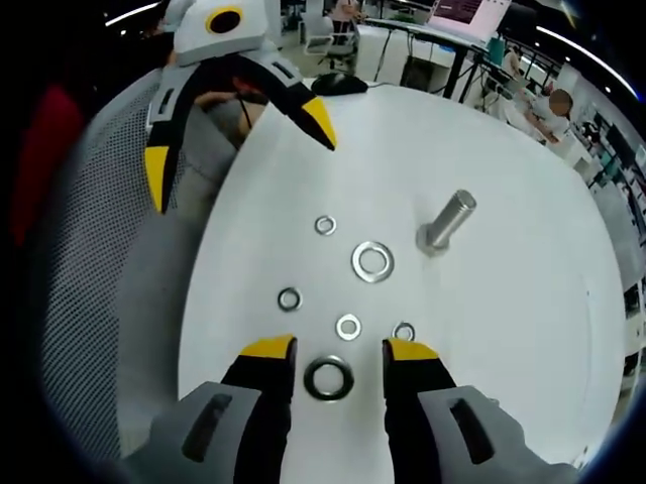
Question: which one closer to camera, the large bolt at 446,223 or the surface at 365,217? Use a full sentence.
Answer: When the large bolt at 446,223 and the surface at 365,217 are compared by distance to the camera, the closer is the large bolt at 446,223.

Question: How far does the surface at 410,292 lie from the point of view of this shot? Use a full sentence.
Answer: From the look of it, the surface at 410,292 is 16.3 cm from the camera.

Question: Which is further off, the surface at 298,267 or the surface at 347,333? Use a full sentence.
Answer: Between the surface at 298,267 and the surface at 347,333, the one lying at greater depth is the surface at 298,267.

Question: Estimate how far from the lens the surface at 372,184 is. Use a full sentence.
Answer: The z-distance from the camera to the surface at 372,184 is 21.4 cm.

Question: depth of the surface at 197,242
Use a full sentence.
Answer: In this image, the depth of the surface at 197,242 is roughly 19.2 cm.

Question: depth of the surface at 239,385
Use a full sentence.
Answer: Measured from the camera, the surface at 239,385 is 6.3 cm away.

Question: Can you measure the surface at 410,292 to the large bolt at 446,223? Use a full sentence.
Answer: The segment joining the surface at 410,292 and the large bolt at 446,223 has a length of 6.2 cm.

